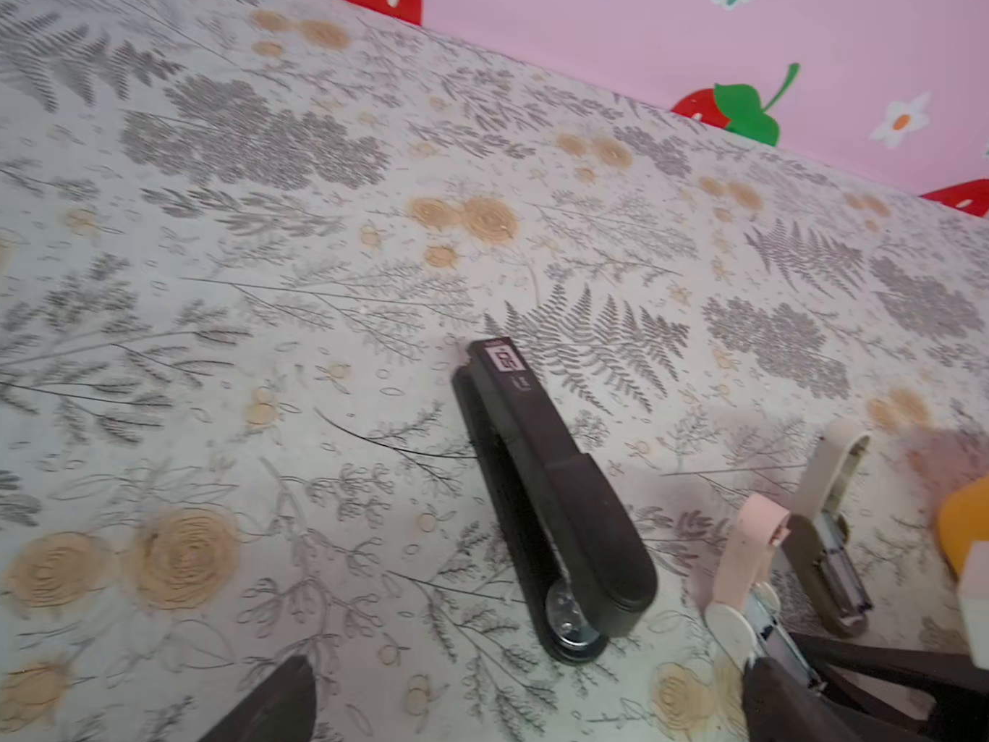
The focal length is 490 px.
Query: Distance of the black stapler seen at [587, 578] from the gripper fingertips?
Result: 0.092m
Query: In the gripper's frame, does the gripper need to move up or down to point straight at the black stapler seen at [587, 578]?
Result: down
